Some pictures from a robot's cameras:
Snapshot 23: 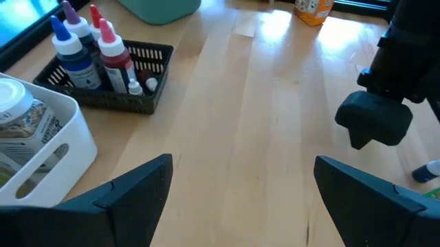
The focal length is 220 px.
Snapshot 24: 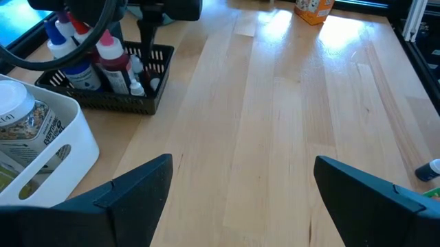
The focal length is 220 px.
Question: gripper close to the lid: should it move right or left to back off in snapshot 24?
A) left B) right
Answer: B

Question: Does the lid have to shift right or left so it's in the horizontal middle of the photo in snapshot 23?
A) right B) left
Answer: A

